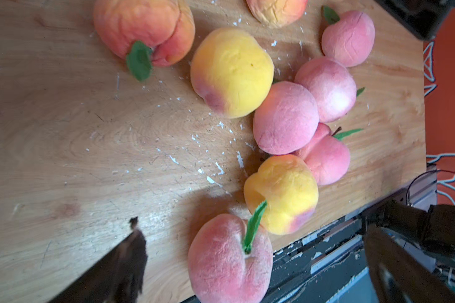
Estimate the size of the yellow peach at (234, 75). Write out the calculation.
Real span ≈ 7.3 cm
Opposite edges: (201, 42), (261, 102)
Span in the image = √((261 - 201)² + (102 - 42)²) = 85 px
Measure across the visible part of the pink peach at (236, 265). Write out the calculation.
Real span ≈ 7.7 cm
Opposite edges: (188, 257), (271, 272)
Span in the image = √((271 - 188)² + (272 - 257)²) = 84 px
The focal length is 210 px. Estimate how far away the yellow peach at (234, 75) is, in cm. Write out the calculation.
Distance from the camera = focal length × real span / span in the image = 210 × 7.3 / 85 = 18.0 cm
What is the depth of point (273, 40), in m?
0.29
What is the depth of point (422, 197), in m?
0.57
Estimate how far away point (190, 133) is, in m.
0.23
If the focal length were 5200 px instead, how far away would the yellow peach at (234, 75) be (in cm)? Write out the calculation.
Distance from the camera = focal length × real span / span in the image = 5200 × 7.3 / 85 = 446.6 cm
